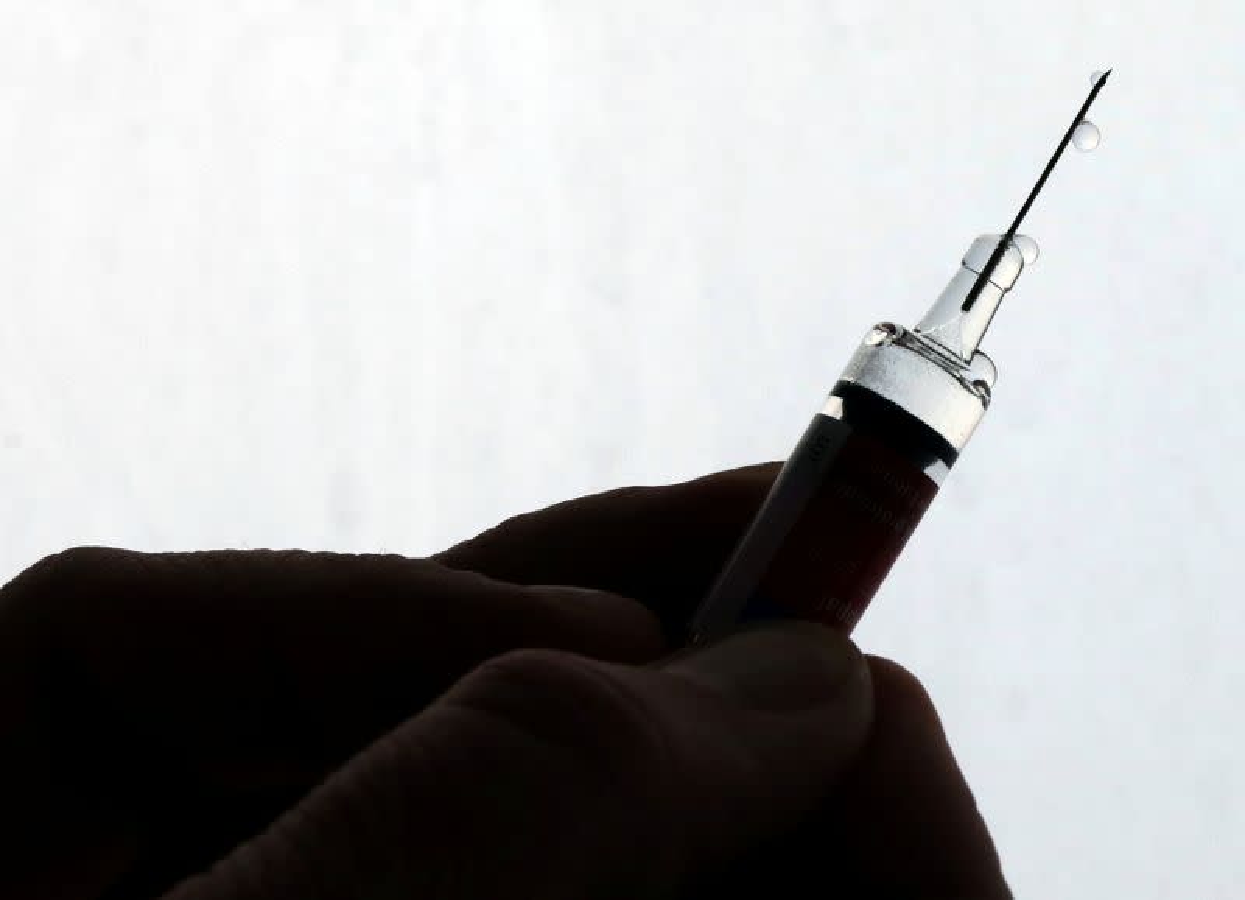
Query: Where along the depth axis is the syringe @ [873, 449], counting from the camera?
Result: 152 millimetres.
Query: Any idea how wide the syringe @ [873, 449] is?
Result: 10 millimetres.
